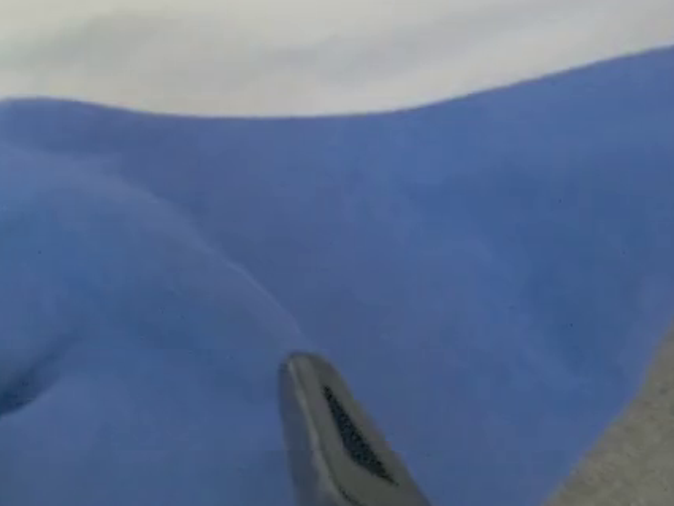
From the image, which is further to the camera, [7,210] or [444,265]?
[444,265]

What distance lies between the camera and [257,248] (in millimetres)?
142

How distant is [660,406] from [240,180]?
3.51 inches

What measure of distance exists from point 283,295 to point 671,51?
9.3 cm

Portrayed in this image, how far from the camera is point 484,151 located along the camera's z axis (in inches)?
6.30

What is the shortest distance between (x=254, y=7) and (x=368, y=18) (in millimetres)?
23

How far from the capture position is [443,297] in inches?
5.95

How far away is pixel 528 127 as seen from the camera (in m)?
0.163

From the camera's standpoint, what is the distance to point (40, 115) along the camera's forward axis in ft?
0.442

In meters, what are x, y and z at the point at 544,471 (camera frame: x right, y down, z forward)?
(0.035, 0.039, 0.148)

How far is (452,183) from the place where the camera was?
0.157m

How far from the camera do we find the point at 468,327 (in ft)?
0.495

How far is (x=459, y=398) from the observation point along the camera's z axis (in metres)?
0.146

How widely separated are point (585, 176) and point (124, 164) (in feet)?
0.283

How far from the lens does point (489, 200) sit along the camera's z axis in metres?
0.158

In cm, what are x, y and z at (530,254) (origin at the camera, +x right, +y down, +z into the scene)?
(3.4, 0.1, 15.7)

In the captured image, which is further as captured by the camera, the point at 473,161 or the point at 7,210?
the point at 473,161

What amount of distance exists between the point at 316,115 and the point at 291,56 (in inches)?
0.50

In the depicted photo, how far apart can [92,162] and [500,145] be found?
0.078m

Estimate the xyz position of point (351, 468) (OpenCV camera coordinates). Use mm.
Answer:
(1, 24, 88)
